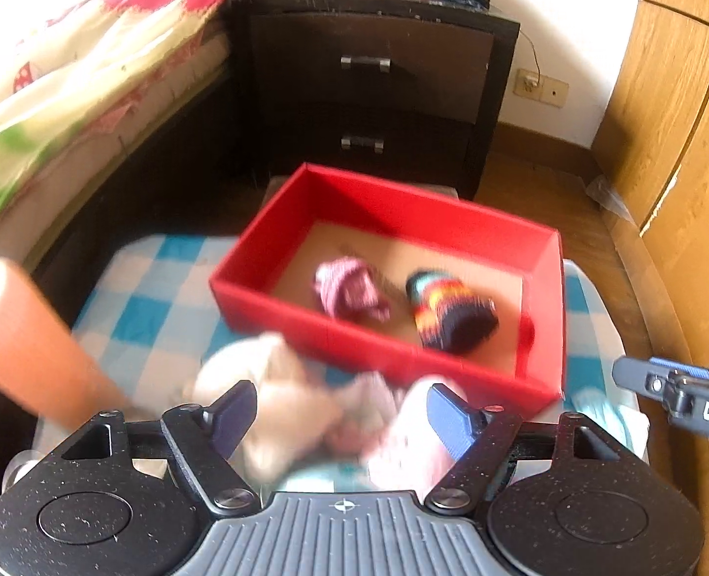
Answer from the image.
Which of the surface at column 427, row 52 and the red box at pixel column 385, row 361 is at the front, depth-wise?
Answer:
The red box at pixel column 385, row 361.
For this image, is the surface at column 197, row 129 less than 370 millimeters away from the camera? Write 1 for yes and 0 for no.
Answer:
0
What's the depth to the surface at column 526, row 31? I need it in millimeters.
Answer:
768 millimeters.
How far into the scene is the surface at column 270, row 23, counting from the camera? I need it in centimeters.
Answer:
55.1 centimeters.
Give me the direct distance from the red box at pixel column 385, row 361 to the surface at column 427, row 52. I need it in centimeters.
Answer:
57.3 centimeters.
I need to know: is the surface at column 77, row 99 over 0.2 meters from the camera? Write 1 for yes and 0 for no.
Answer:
1
